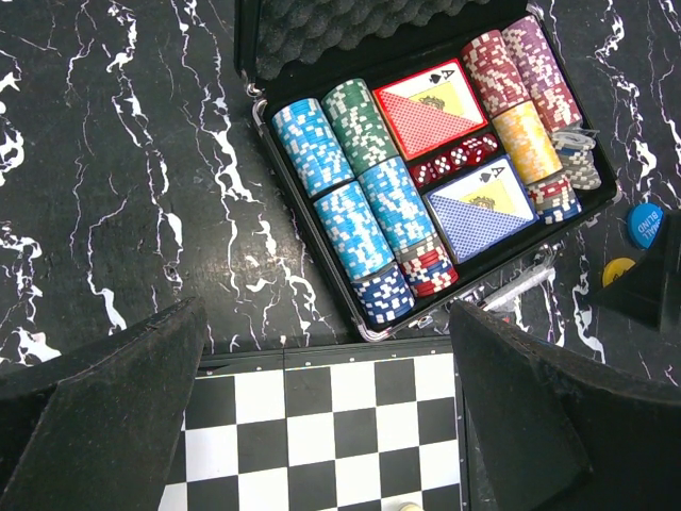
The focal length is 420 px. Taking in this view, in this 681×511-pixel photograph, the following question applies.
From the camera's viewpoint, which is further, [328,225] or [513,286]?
[513,286]

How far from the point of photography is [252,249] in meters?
0.34

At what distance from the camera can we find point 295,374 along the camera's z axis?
316 millimetres

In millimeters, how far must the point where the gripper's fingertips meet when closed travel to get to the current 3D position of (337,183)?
182

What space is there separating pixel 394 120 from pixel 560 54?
235 millimetres

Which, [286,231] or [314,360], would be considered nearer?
[314,360]

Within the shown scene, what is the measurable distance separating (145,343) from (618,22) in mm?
593

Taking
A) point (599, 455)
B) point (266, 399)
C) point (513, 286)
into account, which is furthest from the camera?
point (513, 286)

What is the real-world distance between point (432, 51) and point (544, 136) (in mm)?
123

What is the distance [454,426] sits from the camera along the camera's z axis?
1.135 ft

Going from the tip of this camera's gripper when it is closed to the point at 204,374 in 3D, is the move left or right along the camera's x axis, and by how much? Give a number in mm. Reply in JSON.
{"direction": "left", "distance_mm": 90}

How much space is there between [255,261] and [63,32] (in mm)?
229

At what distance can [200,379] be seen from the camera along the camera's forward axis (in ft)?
0.98

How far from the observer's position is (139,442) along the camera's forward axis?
0.10 meters

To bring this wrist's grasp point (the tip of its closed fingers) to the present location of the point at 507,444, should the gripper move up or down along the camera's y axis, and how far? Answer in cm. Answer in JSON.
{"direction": "down", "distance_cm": 2.7}

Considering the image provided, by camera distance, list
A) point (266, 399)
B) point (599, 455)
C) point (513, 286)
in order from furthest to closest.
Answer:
1. point (513, 286)
2. point (266, 399)
3. point (599, 455)

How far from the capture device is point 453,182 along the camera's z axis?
356 millimetres

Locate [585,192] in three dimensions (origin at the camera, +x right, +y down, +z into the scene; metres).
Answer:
(0.237, -0.063, 0.387)

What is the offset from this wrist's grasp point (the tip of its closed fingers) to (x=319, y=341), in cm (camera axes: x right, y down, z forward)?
(-0.9, 5.0, 19.5)

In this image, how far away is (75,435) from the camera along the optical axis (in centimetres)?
7.4

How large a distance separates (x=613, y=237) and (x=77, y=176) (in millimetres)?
505

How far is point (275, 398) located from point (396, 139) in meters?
0.23

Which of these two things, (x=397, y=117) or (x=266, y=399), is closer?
(x=266, y=399)

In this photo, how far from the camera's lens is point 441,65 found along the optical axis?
36.6cm

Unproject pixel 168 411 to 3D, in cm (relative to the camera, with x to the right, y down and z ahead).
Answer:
(-4.6, 4.2, 11.5)

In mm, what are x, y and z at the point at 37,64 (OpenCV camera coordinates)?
(-222, -146, 310)

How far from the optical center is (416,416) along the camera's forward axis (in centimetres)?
33.8
